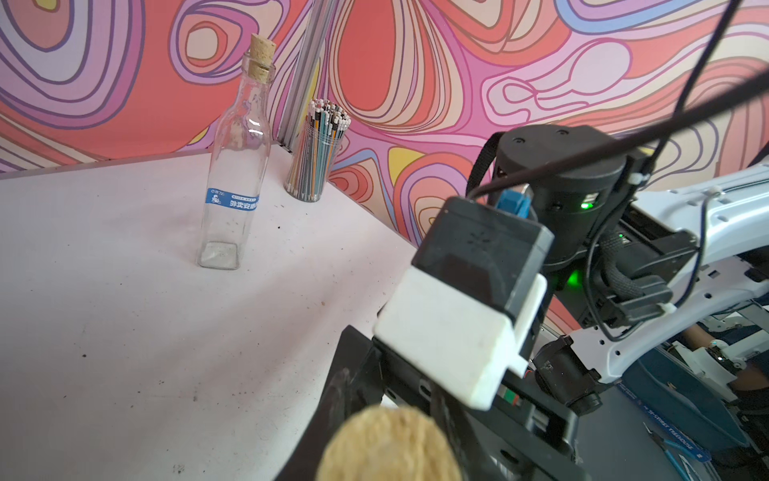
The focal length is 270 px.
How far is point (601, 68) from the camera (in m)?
0.51
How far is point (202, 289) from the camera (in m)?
0.34
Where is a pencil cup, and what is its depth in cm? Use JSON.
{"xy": [313, 154], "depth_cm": 54.1}
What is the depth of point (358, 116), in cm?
70.6
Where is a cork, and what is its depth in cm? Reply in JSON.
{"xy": [262, 45], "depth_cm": 25.6}
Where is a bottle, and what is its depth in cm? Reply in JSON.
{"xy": [244, 131], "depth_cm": 28.5}
